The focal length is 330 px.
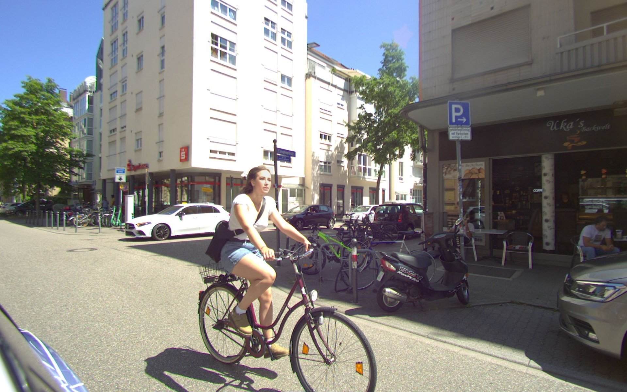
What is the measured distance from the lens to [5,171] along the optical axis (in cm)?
3012

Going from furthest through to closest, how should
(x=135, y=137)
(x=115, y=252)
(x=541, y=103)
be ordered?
(x=135, y=137)
(x=115, y=252)
(x=541, y=103)

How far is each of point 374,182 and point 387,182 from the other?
2769 mm

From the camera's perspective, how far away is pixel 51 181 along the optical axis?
30.2 meters

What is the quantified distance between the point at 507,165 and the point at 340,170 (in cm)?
2308

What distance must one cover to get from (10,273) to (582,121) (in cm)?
1225

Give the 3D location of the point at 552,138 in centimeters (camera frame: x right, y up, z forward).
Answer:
(554, 126, 742)

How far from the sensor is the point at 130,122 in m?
24.0

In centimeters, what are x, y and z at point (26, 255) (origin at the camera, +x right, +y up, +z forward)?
(-758, -158, 876)

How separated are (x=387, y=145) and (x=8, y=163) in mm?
32345

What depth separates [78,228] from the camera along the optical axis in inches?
726

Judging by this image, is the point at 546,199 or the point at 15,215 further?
the point at 15,215

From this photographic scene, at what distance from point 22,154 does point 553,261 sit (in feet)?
121

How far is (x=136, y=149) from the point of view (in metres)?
23.3

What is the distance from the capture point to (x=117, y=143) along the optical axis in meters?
26.1

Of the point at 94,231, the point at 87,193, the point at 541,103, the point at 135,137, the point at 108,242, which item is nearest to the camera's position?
the point at 541,103

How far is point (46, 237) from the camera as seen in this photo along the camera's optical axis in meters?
13.7

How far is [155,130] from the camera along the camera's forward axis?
21.1 meters

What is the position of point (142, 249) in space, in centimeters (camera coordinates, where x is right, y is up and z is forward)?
(-518, -165, 1018)

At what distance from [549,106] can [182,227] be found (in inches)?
474

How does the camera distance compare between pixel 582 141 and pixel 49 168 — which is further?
pixel 49 168

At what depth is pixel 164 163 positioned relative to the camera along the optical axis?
792 inches

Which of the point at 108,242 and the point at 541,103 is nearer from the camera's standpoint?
the point at 541,103
